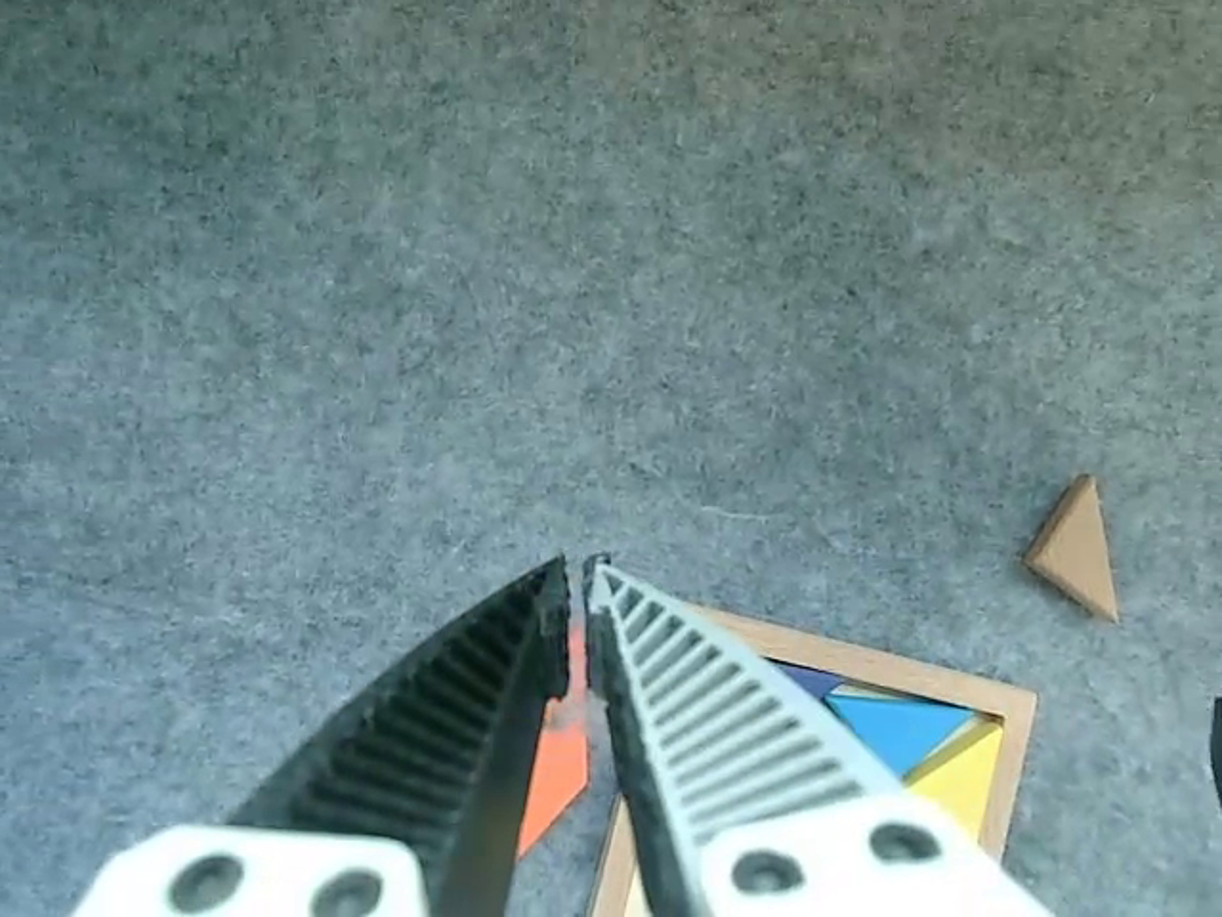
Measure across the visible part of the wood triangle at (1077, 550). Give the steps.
Physical size ≈ 2.7 cm
Edge pixels: (1023, 560), (1108, 546)
Size in pixels = √((1108 − 1023)² + (560 − 546)²) = 86 px
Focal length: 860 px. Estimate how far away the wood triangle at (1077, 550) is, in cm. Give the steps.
Distance from the camera = focal length × physical size / size in pixels = 860 × 2.7 / 86 = 27.0 cm
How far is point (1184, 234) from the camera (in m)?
0.291
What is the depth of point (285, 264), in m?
0.266
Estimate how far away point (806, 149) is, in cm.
28.2
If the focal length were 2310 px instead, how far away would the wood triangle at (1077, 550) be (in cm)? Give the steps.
Distance from the camera = focal length × physical size / size in pixels = 2310 × 2.7 / 86 = 72.5 cm
